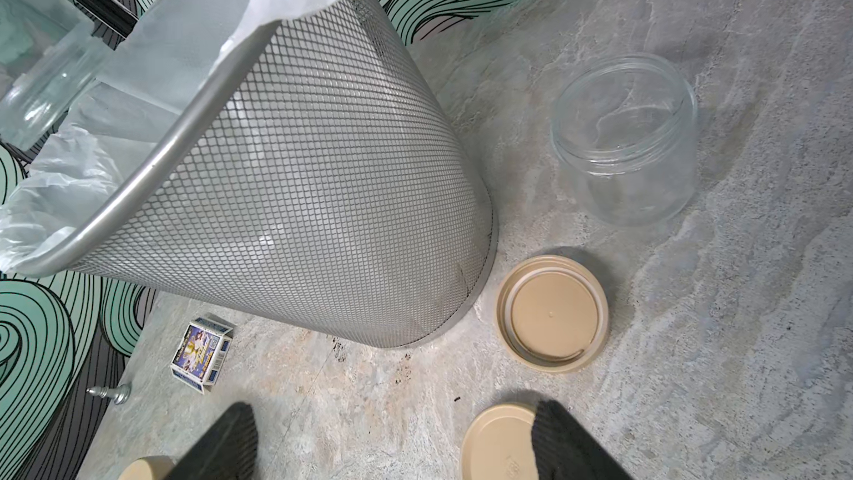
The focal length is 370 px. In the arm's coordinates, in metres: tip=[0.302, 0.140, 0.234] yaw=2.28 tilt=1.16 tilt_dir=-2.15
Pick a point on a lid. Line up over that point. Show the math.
Lid: pixel (550, 297)
Going straight down, the gripper lands at: (570, 467)
Gap right in the picture ≈ 0.014 m, ignoring height (the point only appears left of the landing spot because of the viewpoint)
Gap up in the picture ≈ 0.107 m
Picture right, in the arm's axes = (cos(yaw), sin(yaw)) = (cos(2.28), sin(2.28)) = (-0.651, 0.759)
Picture up, in the arm's axes = (-sin(yaw), cos(yaw)) = (-0.759, -0.651)
Move = gap right × picture right + gap up × picture up = 0.014 × (-0.651, 0.759) + 0.107 × (-0.759, -0.651) = (-0.090, -0.059) m
New position = tip + move = (0.302, 0.140) + (-0.090, -0.059) = (0.212, 0.081) m
Length of the move = √((-0.090)² + (-0.059)²) = 0.108 m
Lined up before moving (within 0.02 m)? 0.108 ≥ 0.02, so no
